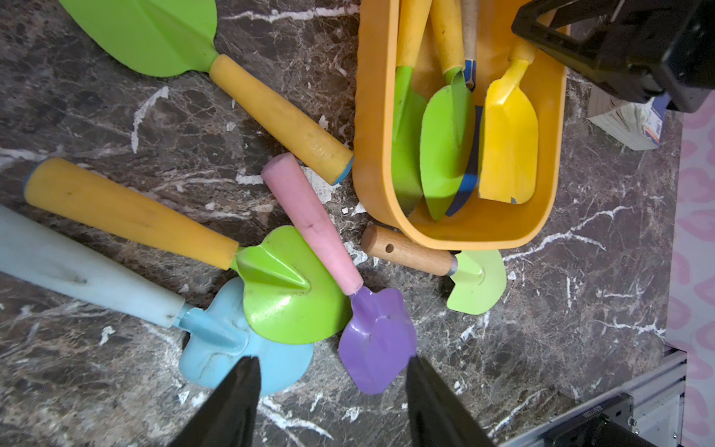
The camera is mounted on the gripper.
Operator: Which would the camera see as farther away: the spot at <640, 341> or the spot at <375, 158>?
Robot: The spot at <640, 341> is the more distant one.
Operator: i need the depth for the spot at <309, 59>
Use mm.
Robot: The spot at <309, 59> sits about 198 mm away.
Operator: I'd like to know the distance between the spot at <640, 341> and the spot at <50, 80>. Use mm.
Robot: ~750 mm
